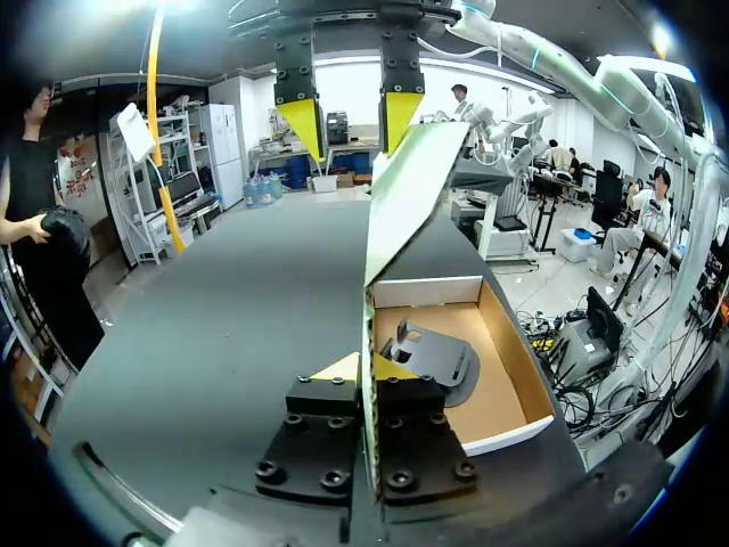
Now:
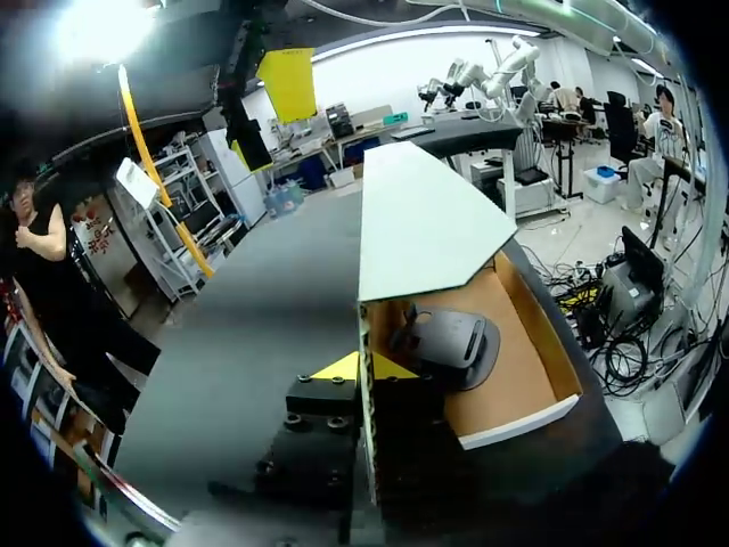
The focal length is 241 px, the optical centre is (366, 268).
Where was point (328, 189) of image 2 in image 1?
[308, 192]
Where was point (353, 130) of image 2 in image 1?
[348, 140]
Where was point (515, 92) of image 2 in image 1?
[515, 143]
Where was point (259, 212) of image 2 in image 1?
[235, 197]
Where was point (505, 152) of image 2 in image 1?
[491, 196]
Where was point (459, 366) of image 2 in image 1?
[447, 384]
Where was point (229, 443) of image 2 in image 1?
[192, 434]
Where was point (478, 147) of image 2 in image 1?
[466, 186]
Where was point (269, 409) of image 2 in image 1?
[241, 404]
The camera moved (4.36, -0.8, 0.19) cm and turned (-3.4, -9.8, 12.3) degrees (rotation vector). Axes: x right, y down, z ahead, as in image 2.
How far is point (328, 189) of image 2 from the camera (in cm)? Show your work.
Same point in image 1: (308, 192)
Lens distortion: small
Without the rotation = (308, 192) rotated by (3.4, 9.8, -12.3) degrees = (333, 188)
Parallax in x = 333 - 328 = 5 px, too small to triangulate
Depth ≈ 406.3 cm
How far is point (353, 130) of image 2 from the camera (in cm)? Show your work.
Same point in image 1: (348, 140)
Lens distortion: too large to triangulate
Depth ≈ 388.8 cm
